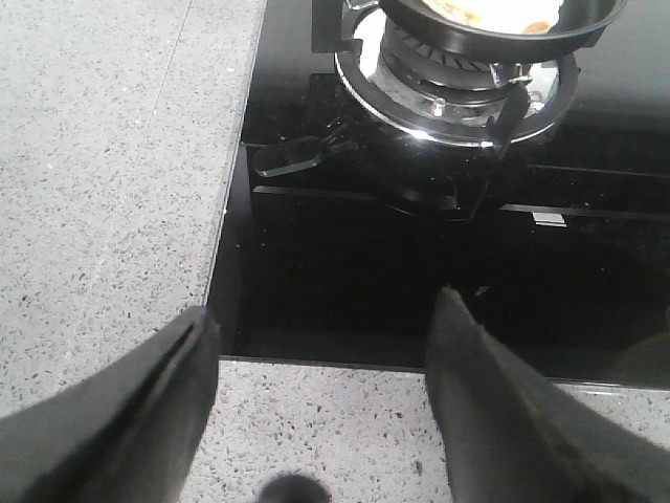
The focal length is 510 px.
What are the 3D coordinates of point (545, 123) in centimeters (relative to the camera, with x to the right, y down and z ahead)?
(14.2, -7.1, 34.9)

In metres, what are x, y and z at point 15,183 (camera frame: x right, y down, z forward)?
(-0.188, -0.026, 0.304)

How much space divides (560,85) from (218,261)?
27.2 centimetres

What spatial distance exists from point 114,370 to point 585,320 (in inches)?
10.07

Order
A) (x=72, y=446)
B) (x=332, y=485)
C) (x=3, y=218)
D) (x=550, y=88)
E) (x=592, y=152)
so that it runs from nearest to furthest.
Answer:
(x=72, y=446), (x=332, y=485), (x=3, y=218), (x=592, y=152), (x=550, y=88)

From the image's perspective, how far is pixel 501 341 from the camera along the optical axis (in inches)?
10.41

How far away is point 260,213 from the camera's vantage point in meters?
0.30

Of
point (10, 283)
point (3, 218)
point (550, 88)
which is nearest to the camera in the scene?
point (10, 283)

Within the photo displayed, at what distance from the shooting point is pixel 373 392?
24.7 cm

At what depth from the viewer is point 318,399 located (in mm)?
243

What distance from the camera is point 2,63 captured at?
36.2 cm

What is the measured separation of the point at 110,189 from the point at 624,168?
326 mm

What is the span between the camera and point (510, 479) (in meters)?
0.08

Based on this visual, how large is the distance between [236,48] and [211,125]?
0.08m

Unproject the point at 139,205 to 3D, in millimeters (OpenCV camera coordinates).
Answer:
(-114, -13, 301)

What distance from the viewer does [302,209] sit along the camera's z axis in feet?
1.00

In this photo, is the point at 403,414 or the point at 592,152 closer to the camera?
the point at 403,414

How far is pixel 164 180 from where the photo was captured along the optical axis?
0.31 m

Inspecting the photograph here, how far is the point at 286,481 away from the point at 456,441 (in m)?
0.15

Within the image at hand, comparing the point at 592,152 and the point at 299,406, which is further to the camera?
the point at 592,152

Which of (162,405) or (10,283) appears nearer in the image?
(162,405)

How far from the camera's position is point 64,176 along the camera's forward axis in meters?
0.31

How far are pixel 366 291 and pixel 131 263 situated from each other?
12.8 centimetres
